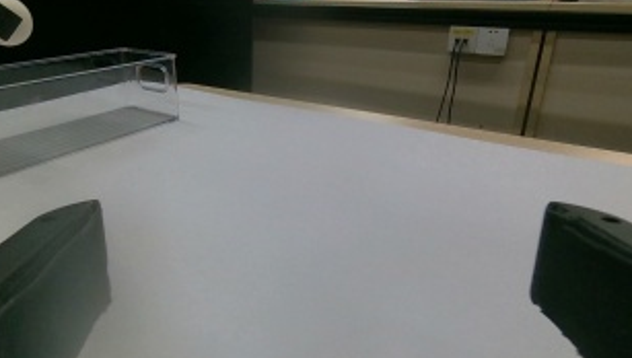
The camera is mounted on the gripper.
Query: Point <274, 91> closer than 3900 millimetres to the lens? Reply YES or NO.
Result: YES
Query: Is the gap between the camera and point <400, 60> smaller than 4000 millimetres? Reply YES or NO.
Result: YES
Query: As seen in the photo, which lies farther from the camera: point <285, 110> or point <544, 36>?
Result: Point <544, 36>
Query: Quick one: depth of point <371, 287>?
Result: 237 millimetres
